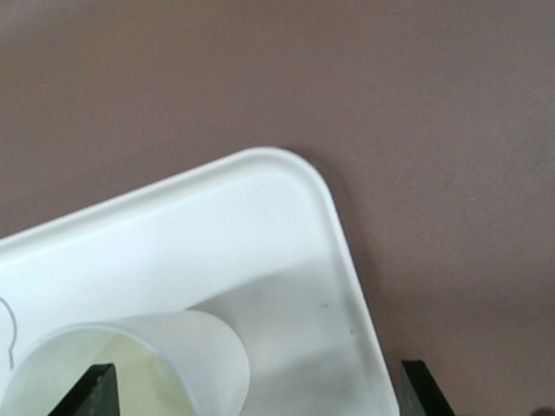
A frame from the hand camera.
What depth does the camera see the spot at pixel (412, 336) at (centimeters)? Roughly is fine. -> 22
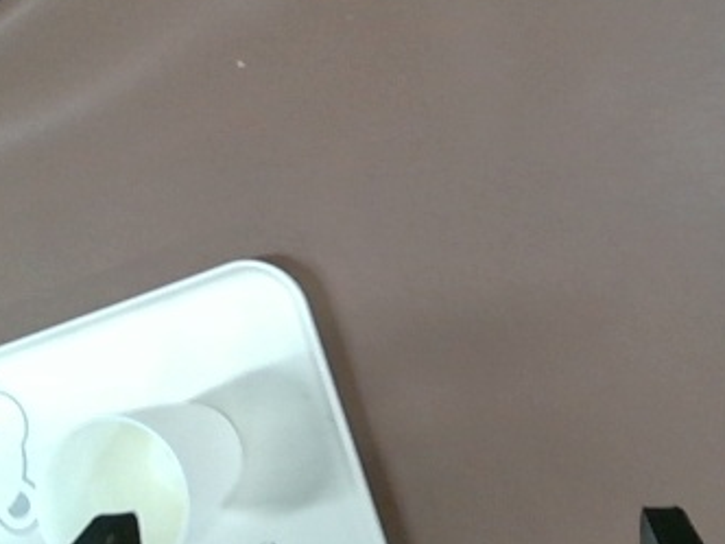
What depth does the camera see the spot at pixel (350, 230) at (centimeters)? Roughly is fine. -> 45
